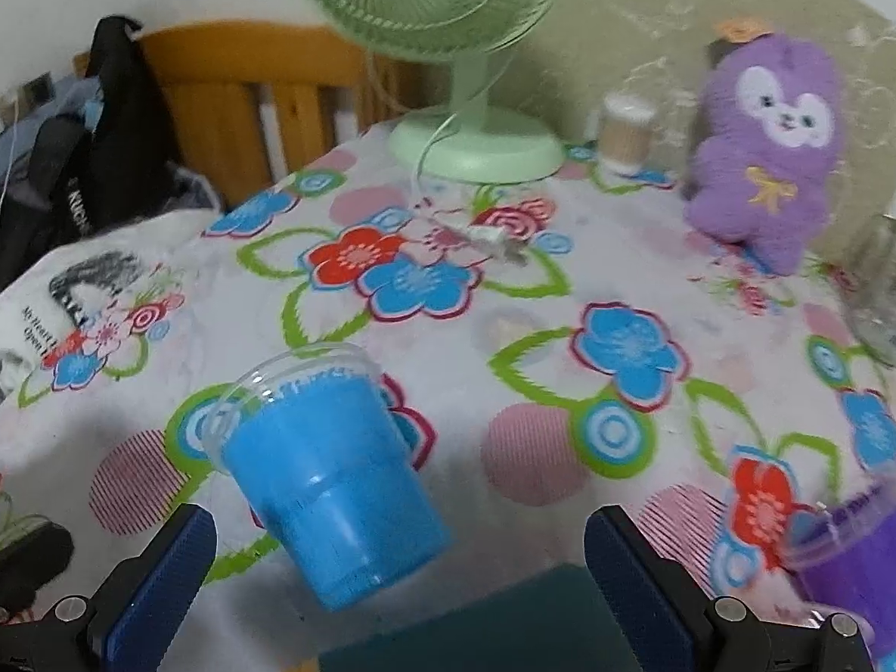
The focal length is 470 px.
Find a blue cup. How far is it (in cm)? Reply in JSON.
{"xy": [328, 475], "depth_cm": 14.3}
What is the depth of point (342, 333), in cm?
26.3
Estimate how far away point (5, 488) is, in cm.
19.9
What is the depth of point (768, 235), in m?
0.285
